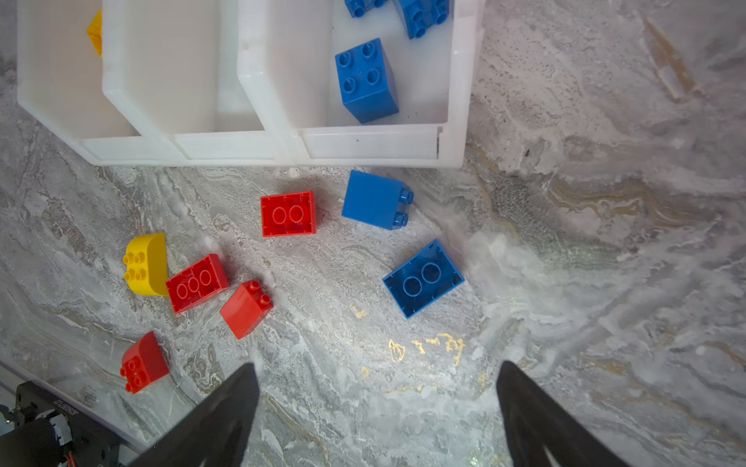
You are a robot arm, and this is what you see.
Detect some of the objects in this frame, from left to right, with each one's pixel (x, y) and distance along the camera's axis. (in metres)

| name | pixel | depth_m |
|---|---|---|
| yellow toy brick | [94, 31] | 0.243 |
| red toy brick | [144, 363] | 0.272 |
| yellow toy brick | [145, 258] | 0.266 |
| white plastic bin | [169, 82] | 0.212 |
| red toy brick | [206, 278] | 0.243 |
| red toy brick | [243, 312] | 0.235 |
| red toy brick | [290, 214] | 0.211 |
| blue toy brick | [366, 78] | 0.165 |
| blue toy brick | [382, 202] | 0.178 |
| blue toy brick | [431, 274] | 0.181 |

